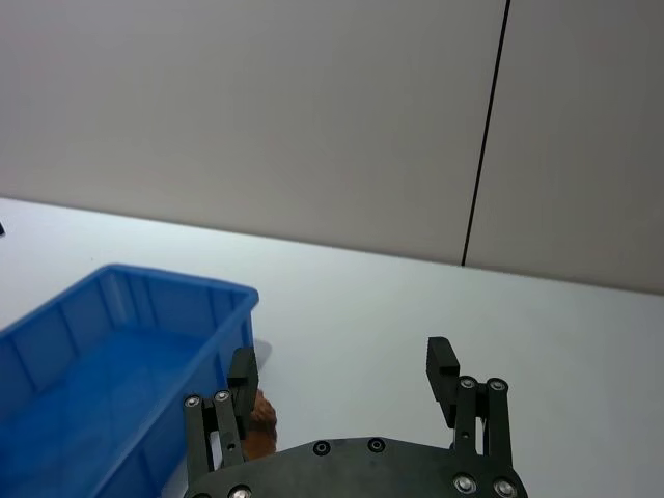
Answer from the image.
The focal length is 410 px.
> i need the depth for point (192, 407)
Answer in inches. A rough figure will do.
5
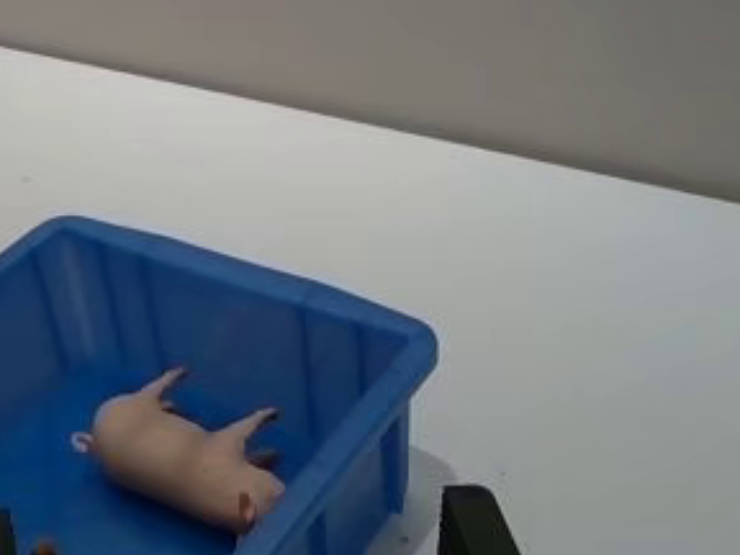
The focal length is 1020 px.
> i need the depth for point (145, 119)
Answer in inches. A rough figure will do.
25
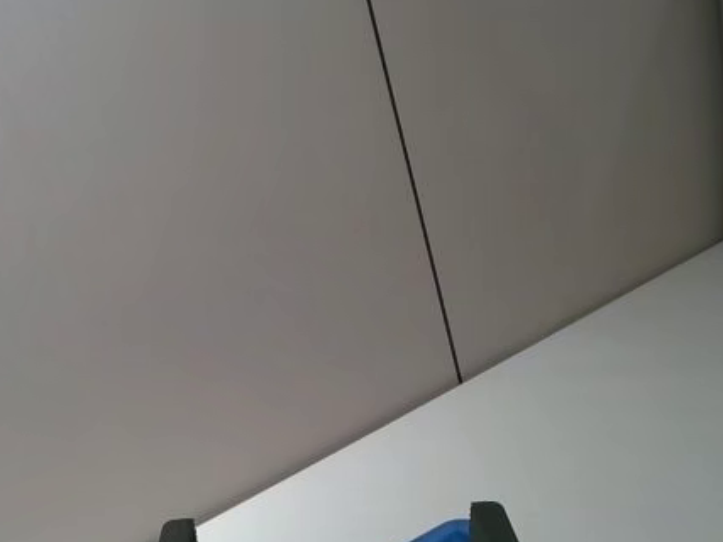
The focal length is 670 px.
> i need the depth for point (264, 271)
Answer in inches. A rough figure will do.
22
